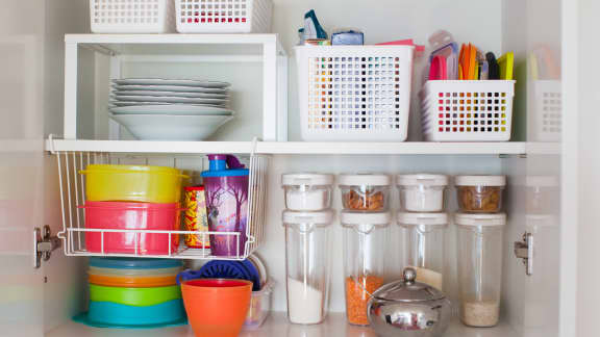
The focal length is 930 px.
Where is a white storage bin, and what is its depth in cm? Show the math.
Position in the image: (354, 92)
Edges: (299, 92), (409, 93)
Span in the image = √((409 − 299)² + (93 − 92)²) = 110 px
Actual span ≈ 20.2 cm
Depth = focal length × actual span / span in the image = 930 × 20.2 / 110 = 170.8 cm
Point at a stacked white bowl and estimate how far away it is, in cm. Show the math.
Position in the image: (170, 107)
Edges: (109, 106), (232, 111)
Span in the image = √((232 − 109)² + (111 − 106)²) = 123 px
Actual span ≈ 23.0 cm
Depth = focal length × actual span / span in the image = 930 × 23.0 / 123 = 173.9 cm
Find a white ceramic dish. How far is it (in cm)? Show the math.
Position in the image: (171, 126)
Edges: (110, 117), (230, 120)
Span in the image = √((230 − 110)² + (120 − 117)²) = 120 px
Actual span ≈ 22.5 cm
Depth = focal length × actual span / span in the image = 930 × 22.5 / 120 = 174.4 cm
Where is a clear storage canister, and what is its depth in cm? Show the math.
Position in the image: (307, 265)
Edges: (307, 212), (307, 323)
Span in the image = 323 − 212 = 111 px
Actual span ≈ 21.9 cm
Depth = focal length × actual span / span in the image = 930 × 21.9 / 111 = 183.5 cm
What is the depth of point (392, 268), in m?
1.874
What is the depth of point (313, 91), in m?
1.709
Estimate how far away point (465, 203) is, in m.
1.831
